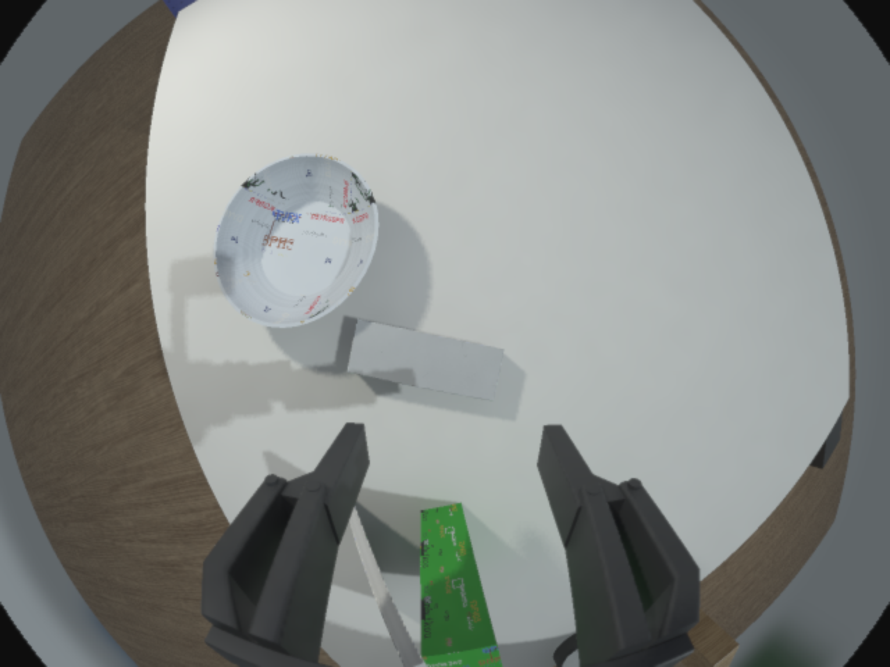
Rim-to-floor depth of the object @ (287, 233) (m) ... 0.033 m
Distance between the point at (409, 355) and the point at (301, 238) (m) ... 0.123 m
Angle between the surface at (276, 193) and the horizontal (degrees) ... 53°
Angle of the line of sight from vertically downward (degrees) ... 4°
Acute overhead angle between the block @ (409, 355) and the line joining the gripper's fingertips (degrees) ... 11°
